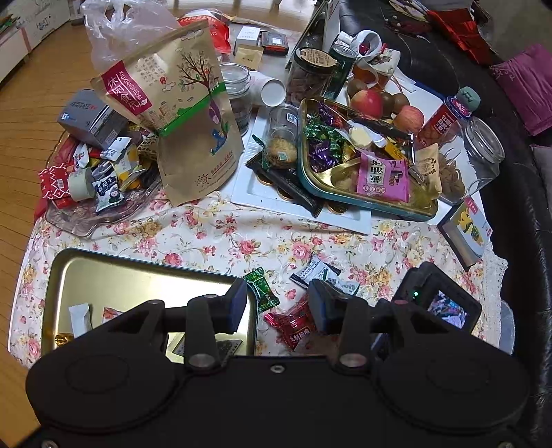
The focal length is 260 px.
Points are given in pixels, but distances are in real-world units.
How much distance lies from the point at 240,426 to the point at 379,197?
402 millimetres

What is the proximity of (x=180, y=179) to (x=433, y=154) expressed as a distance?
1.575 ft

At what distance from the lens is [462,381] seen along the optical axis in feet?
0.139

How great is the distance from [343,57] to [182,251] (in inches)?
17.67

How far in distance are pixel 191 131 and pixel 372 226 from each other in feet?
1.026

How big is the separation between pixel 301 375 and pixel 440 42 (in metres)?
1.510

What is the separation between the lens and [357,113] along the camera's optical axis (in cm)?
42.9

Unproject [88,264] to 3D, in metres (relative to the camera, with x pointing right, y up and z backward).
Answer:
(-0.274, -0.057, -0.295)

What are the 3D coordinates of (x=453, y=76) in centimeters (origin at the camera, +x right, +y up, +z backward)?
(70.9, 60.0, -73.2)

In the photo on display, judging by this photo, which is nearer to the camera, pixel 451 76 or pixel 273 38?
pixel 273 38

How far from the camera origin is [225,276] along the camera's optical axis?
316 millimetres

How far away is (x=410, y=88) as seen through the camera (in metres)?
0.675

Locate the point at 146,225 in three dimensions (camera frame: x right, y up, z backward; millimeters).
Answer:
(-184, -1, -327)

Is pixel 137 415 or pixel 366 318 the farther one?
pixel 366 318

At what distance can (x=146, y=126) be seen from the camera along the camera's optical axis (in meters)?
0.259

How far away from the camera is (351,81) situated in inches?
21.23

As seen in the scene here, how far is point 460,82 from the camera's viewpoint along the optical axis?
2.404ft

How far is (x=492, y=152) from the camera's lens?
1.157 feet

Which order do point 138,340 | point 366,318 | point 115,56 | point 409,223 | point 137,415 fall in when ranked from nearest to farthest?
point 137,415 → point 138,340 → point 366,318 → point 115,56 → point 409,223

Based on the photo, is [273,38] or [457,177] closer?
[457,177]

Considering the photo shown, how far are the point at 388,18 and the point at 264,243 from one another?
1241 millimetres

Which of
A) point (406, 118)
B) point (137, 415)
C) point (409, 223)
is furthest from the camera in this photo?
point (406, 118)

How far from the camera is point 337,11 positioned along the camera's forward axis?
19.19 inches
